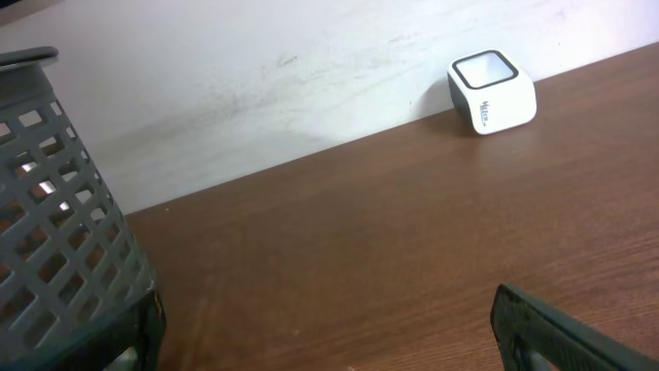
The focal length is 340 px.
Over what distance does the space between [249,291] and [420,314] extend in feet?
0.62

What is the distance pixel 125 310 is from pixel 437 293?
261mm

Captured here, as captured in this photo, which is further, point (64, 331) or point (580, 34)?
point (580, 34)

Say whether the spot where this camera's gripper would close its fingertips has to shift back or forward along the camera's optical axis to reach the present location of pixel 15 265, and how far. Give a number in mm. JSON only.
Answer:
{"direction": "forward", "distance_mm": 115}

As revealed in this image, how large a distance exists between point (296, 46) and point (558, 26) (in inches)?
17.21

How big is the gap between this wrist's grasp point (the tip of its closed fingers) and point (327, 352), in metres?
0.21

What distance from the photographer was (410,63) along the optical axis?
0.57 meters

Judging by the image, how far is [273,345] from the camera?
29.8 cm

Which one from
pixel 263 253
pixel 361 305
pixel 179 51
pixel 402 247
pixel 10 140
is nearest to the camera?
pixel 10 140

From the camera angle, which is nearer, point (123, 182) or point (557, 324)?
point (557, 324)

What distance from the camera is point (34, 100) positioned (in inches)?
10.00

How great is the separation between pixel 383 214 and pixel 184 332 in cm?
25.4

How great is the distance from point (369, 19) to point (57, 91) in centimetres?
55.3

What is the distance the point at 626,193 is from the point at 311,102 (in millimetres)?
454

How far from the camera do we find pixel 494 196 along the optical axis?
371 mm

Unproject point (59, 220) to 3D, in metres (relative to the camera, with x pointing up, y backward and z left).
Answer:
(-0.026, -0.259, 0.213)

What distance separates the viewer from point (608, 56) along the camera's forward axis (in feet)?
1.88

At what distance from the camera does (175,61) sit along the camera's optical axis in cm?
56.3

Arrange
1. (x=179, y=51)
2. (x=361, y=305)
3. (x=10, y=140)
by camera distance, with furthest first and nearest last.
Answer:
(x=179, y=51) > (x=361, y=305) > (x=10, y=140)

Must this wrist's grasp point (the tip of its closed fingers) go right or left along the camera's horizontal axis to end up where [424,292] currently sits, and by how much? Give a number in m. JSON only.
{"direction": "right", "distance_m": 0.084}

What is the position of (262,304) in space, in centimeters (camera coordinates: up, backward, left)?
(-12.2, -34.5, 7.1)

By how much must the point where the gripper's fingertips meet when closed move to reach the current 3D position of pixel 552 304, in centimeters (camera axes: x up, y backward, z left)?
(-5.5, -15.2, -16.7)

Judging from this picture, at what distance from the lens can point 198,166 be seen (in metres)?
0.65

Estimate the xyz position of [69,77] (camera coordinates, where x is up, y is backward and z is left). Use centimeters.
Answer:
(18.8, -57.1, 45.2)

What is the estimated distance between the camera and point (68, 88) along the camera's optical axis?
57.9 centimetres

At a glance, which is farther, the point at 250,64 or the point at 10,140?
the point at 250,64

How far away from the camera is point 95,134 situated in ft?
2.03
